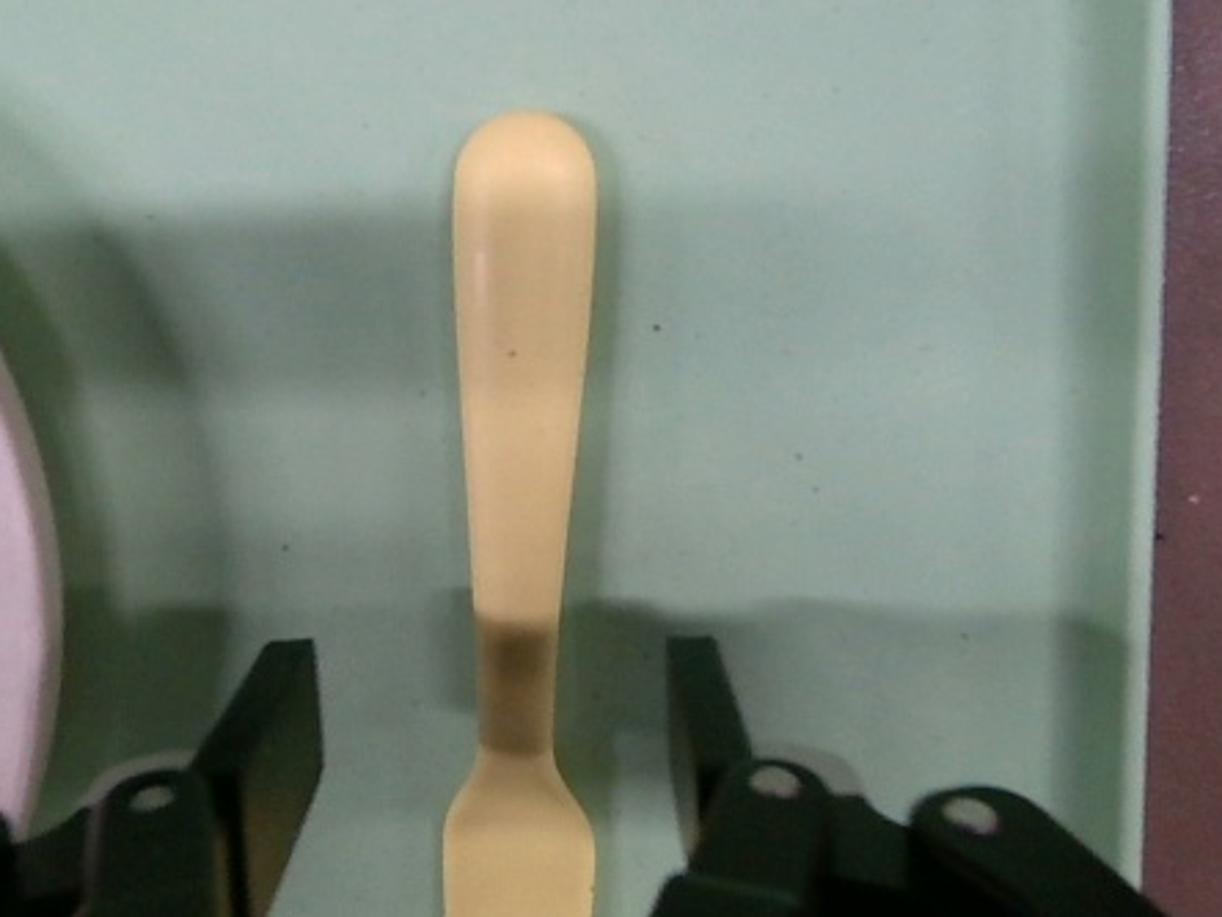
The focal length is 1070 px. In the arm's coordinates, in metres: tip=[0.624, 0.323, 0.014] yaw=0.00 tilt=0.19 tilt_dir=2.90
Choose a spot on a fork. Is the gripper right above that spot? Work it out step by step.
Fork: pixel (516, 469)
Going straight down, the gripper lands at: (496, 688)
Error right in the image: about 0.005 m
Error up in the image: about 0.035 m
Image right, in the arm's axes = (cos(yaw), sin(yaw)) = (cos(0.00), sin(0.00)) = (1.000, 0.000)
Image up, in the arm's axes = (-sin(yaw), cos(yaw)) = (0.000, 1.000)
Move = error right * image right + error up * image up = 0.005 * (1.000, 0.000) + 0.035 * (0.000, 1.000) = (0.005, 0.035) m
Target = tip + move = (0.624, 0.323) + (0.005, 0.035) = (0.629, 0.358) m
Length of the move = sqrt(0.005^2 + 0.035^2) = 0.035 m
Lined up (within 0.02 m)? 0.035 >= 0.02, so no
